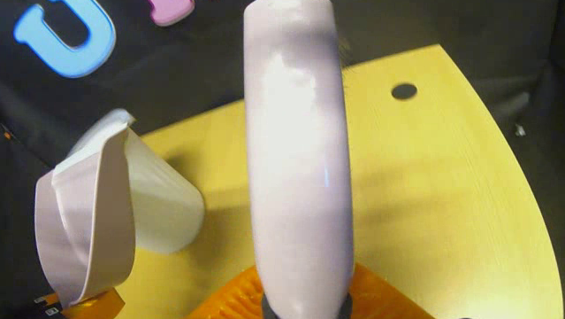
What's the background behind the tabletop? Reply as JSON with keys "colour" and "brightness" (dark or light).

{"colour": "black", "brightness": "dark"}

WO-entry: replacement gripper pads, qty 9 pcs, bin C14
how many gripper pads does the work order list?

The work order lists 9 pcs of gripper pads.

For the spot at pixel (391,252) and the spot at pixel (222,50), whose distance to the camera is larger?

The spot at pixel (222,50).

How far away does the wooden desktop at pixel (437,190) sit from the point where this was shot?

321 mm.

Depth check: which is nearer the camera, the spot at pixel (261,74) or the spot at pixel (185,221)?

The spot at pixel (261,74).

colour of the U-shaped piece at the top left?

light blue

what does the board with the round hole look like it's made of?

wood or wood laminate

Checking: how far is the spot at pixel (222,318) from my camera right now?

85 mm.

